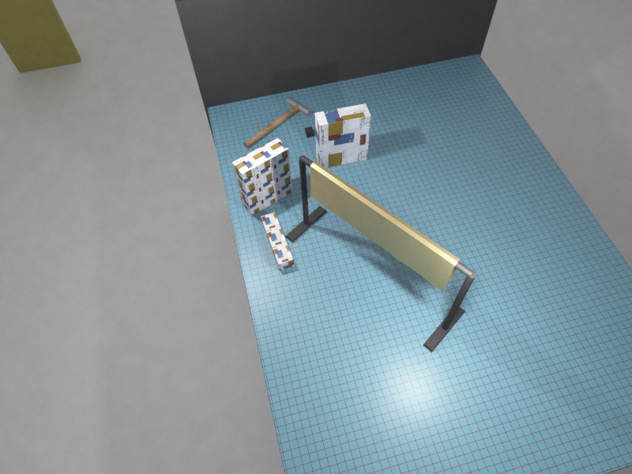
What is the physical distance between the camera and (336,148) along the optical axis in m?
1.637

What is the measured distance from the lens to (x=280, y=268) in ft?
4.864

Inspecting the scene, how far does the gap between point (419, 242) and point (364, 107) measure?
1.986 feet

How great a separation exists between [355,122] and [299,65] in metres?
0.439

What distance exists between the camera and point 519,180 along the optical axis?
1.660 metres

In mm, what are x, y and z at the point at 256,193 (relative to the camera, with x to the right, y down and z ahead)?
(-187, -135, 1536)

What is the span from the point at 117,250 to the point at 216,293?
0.540m

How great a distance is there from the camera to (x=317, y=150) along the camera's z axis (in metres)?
1.668

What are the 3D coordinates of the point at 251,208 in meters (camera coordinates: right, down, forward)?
(-0.207, -0.093, 1.573)

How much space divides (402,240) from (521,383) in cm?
50.8

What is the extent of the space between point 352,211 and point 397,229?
0.148 metres

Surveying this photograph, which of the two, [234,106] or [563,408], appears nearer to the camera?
[563,408]

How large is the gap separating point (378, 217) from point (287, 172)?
45.1 centimetres

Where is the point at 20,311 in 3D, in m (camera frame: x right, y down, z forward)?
(-1.283, 0.324, 2.122)

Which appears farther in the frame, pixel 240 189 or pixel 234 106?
pixel 234 106

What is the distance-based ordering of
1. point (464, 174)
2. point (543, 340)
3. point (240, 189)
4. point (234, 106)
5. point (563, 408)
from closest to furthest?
point (563, 408), point (543, 340), point (240, 189), point (464, 174), point (234, 106)

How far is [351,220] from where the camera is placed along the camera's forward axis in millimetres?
1316

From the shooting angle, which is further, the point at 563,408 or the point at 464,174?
the point at 464,174

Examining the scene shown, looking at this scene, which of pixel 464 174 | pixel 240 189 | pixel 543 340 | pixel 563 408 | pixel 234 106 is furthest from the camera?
pixel 234 106

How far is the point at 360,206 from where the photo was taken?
1239 mm

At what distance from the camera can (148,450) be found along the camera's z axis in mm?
1804

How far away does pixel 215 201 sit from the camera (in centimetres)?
242.3

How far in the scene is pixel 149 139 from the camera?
2.665 m
